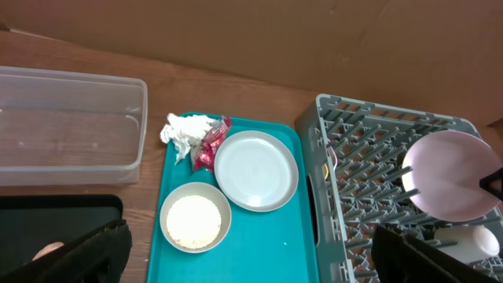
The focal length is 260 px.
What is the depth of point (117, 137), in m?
0.52
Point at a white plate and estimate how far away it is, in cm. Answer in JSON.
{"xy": [255, 165], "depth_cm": 56.6}
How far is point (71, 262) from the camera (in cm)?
6.5
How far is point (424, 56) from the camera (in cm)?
62.9
